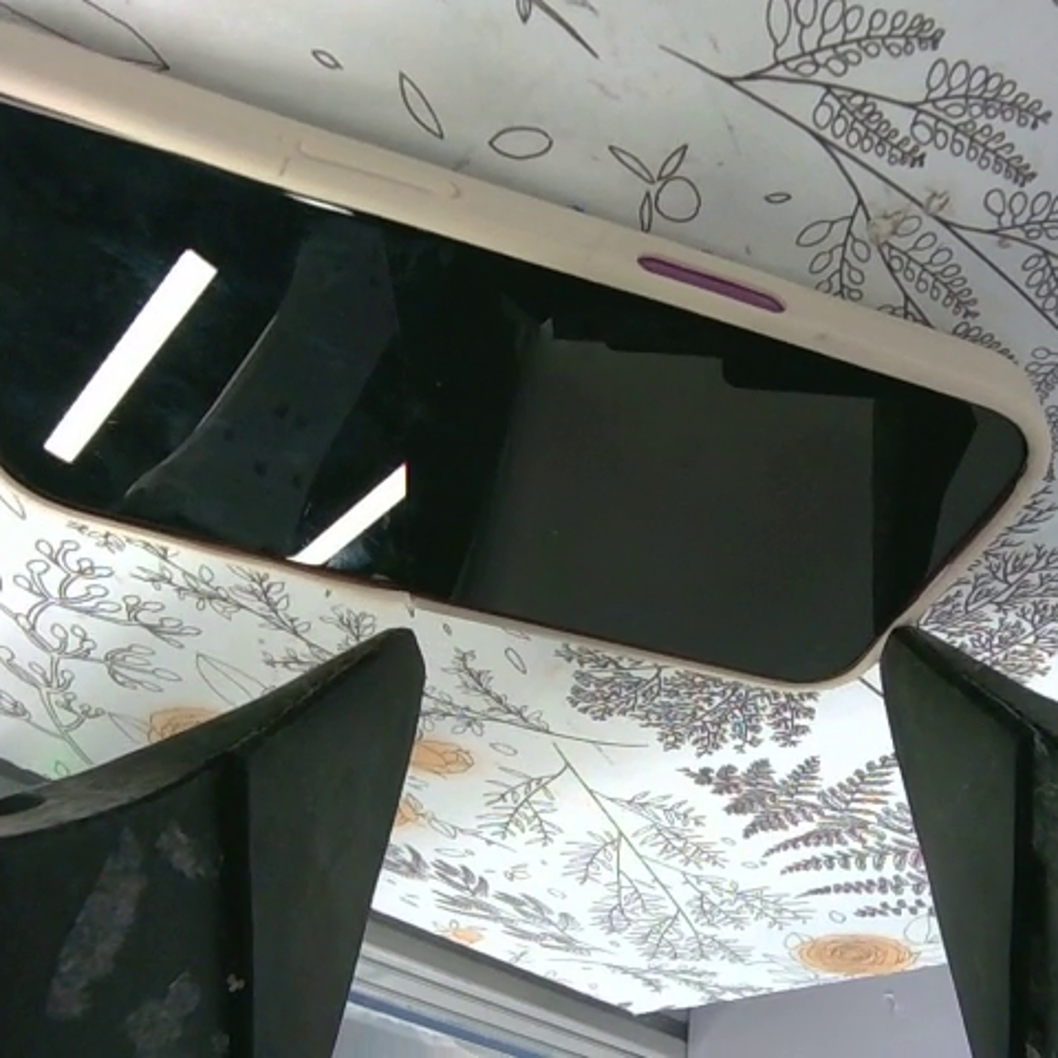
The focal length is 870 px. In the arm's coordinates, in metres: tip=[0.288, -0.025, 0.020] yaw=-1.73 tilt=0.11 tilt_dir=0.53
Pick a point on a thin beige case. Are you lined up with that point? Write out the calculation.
Thin beige case: at (36, 71)
Spot straight below the gripper: (646, 627)
Gap right in the picture ≈ -0.066 m
Gap up in the picture ≈ 0.090 m
Picture right, in the arm's axes = (cos(yaw), sin(yaw)) = (cos(-1.73), sin(-1.73)) = (-0.159, -0.987)
Picture up, in the arm's axes = (-sin(yaw), cos(yaw)) = (0.987, -0.159)
Move = gap right · picture right + gap up · picture up = -0.066 · (-0.159, -0.987) + 0.090 · (0.987, -0.159) = (0.099, 0.051) m
Goal = tip + move = (0.288, -0.025) + (0.099, 0.051) = (0.387, 0.026) m
Distance to move = √(0.099² + 0.051²) = 0.111 m
Lined up (within 0.02 m)? 0.111 ≥ 0.02, so no
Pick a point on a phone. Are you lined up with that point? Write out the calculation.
Phone: at (252, 331)
Spot straight below the gripper: (646, 627)
Gap right in the picture ≈ -0.050 m
Gap up in the picture ≈ 0.060 m
Picture right, in the arm's axes = (cos(yaw), sin(yaw)) = (cos(-1.73), sin(-1.73)) = (-0.159, -0.987)
Picture up, in the arm's axes = (-sin(yaw), cos(yaw)) = (0.987, -0.159)
Move = gap right · picture right + gap up · picture up = -0.050 · (-0.159, -0.987) + 0.060 · (0.987, -0.159) = (0.067, 0.040) m
Goal = tip + move = (0.288, -0.025) + (0.067, 0.040) = (0.355, 0.015) m
Distance to move = √(0.067² + 0.040²) = 0.078 m
Lined up (within 0.02 m)? 0.078 ≥ 0.02, so no
